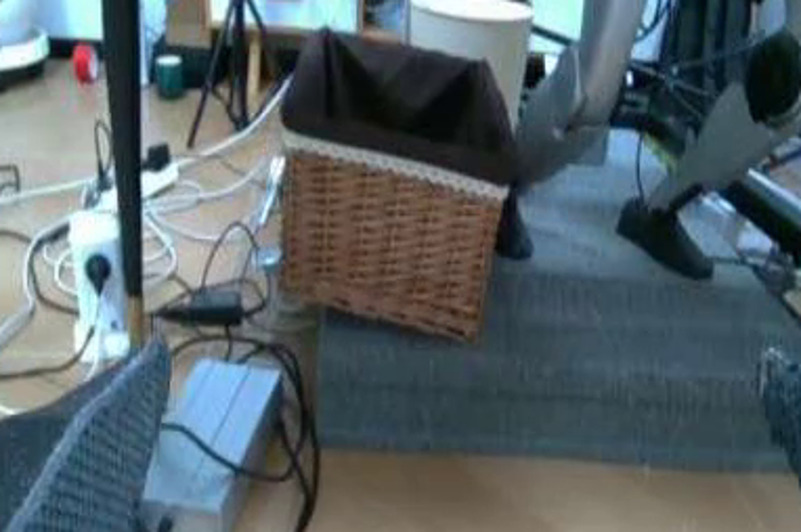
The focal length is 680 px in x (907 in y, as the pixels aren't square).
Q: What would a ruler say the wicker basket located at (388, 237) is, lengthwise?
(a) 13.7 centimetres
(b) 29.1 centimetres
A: (b)
